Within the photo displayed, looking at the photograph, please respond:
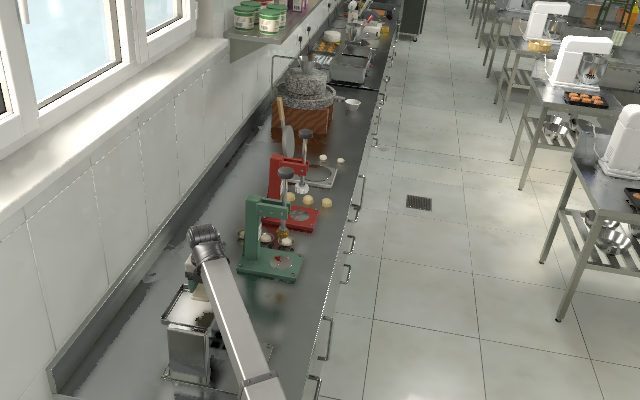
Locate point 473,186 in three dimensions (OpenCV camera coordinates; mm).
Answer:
(1297, -114, 4610)

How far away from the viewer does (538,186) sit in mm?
4709

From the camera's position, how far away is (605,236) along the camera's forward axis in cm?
318.1

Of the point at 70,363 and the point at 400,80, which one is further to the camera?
the point at 400,80

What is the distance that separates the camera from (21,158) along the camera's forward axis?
1.36 meters

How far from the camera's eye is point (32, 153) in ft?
4.57

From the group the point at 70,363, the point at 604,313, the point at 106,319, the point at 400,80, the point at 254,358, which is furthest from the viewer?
the point at 400,80

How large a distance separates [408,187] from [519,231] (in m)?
0.94

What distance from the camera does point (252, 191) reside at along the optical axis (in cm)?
266.0

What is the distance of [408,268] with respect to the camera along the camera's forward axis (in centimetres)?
355.5

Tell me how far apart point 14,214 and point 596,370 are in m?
2.88

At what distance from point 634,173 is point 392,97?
3.53 meters

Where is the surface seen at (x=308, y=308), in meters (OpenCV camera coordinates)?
(-0.042, 0.393, 1.978)

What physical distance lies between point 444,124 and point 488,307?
2.88 m

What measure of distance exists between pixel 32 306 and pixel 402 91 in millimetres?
5641

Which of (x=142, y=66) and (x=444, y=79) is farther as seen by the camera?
(x=444, y=79)

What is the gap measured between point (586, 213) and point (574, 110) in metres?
1.19

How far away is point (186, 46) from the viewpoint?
2309 mm

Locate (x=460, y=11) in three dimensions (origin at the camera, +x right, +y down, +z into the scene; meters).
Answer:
(2.857, -3.833, 11.096)

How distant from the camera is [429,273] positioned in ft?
11.57

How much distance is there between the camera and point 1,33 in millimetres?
1254

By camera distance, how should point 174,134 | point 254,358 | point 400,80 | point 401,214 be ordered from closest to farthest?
point 254,358 < point 174,134 < point 401,214 < point 400,80

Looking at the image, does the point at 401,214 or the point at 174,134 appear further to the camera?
the point at 401,214
